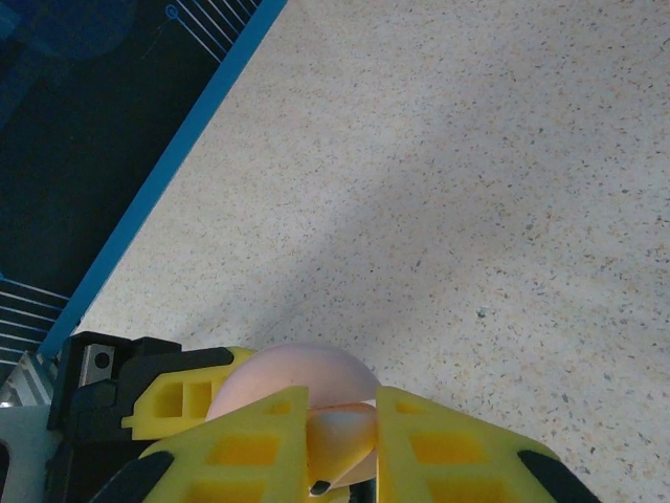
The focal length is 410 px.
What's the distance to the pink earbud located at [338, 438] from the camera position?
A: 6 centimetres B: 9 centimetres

B: 9 centimetres

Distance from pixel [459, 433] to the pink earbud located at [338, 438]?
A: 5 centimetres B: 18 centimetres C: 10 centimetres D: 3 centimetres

D: 3 centimetres

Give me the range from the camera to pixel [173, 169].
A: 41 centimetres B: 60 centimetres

B: 60 centimetres

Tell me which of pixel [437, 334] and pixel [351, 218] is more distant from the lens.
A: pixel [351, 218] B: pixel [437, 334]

A: pixel [351, 218]

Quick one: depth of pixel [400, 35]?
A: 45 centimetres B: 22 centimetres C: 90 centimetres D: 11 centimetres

A: 45 centimetres

